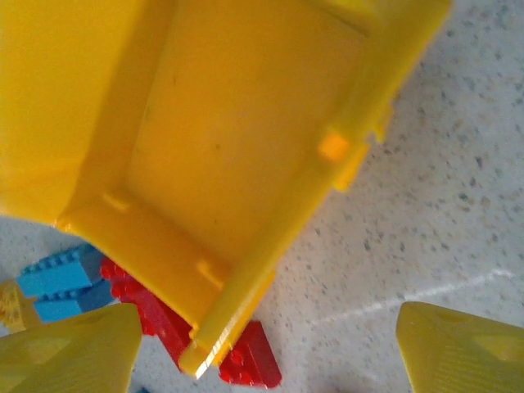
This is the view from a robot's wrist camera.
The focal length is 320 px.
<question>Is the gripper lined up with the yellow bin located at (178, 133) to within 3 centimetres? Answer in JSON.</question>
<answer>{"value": false}</answer>
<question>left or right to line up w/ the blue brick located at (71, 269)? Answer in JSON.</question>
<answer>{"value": "left"}</answer>
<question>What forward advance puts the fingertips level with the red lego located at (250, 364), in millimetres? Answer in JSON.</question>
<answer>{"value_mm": 62}</answer>
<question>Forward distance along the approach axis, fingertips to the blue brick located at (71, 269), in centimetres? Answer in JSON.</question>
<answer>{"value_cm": 11}</answer>
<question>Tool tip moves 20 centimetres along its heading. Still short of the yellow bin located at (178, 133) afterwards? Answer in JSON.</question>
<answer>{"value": false}</answer>
